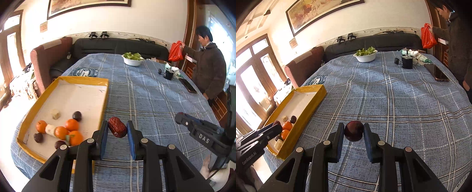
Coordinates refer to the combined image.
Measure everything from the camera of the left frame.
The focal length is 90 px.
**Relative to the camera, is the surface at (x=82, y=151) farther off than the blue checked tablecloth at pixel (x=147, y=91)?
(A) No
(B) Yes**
A

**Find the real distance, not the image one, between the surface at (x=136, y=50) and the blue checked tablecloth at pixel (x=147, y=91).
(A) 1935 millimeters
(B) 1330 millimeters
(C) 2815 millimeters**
B

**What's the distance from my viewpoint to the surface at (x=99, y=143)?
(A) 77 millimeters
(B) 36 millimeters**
A

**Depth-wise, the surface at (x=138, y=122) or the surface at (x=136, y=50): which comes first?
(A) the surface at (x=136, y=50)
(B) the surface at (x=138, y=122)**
B

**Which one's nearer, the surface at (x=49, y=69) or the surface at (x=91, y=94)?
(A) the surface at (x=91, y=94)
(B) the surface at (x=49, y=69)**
A

